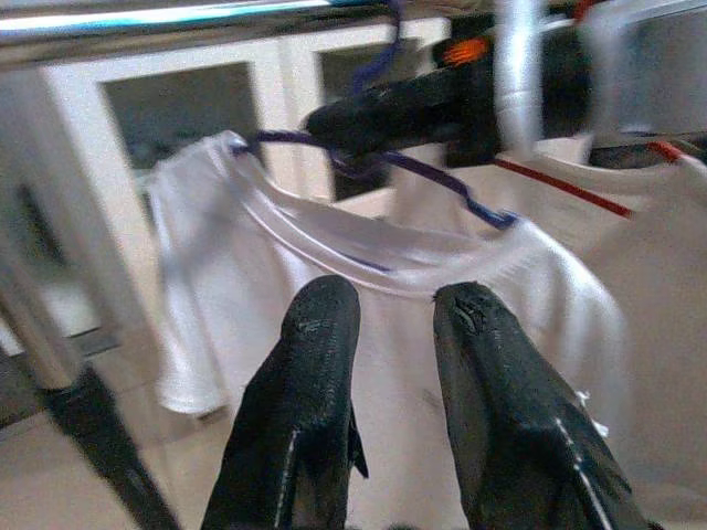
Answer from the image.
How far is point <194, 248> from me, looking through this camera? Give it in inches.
The depth is 14.2 in.

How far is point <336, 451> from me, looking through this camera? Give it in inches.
The depth is 2.5 in.

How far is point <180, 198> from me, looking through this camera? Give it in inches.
The depth is 13.5 in.

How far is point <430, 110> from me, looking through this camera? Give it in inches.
The depth is 8.0 in.

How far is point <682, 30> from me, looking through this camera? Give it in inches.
The depth is 6.5 in.

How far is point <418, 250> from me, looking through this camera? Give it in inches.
The depth is 11.1 in.

